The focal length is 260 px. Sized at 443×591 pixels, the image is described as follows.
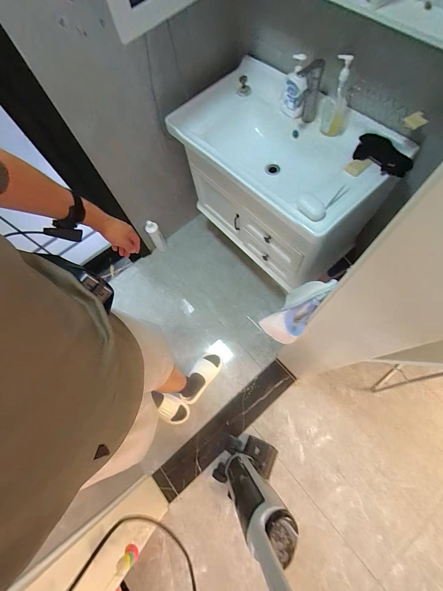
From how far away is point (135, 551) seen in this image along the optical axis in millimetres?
739

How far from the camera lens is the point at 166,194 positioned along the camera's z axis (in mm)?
1611

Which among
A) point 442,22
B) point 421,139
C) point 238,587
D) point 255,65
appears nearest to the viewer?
point 442,22

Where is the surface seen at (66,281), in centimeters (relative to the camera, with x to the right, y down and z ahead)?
(-22.2, -2.0, 36.7)

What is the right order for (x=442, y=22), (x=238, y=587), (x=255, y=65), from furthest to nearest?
(x=238, y=587), (x=255, y=65), (x=442, y=22)

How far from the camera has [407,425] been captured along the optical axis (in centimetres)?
129.9

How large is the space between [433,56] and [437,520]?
1811mm

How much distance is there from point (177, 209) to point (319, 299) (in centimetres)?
128.4

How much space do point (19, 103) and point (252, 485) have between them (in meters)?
1.520

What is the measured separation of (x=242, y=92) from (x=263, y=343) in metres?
1.192

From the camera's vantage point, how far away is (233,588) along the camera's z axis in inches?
45.93

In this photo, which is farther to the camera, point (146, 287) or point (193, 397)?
point (146, 287)

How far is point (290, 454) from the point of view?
4.232 feet

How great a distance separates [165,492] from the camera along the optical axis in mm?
1262

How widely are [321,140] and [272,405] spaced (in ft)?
4.068

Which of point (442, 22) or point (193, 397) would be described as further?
point (193, 397)

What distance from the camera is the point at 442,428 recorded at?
1292mm

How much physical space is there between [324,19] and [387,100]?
291mm

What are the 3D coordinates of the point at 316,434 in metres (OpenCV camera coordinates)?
(0.485, 0.711, 1.317)

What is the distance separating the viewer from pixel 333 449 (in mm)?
1289

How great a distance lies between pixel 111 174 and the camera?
4.915 ft

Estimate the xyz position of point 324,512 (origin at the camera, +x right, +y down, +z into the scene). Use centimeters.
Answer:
(48.8, 102.9, 121.8)

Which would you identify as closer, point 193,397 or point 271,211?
point 271,211
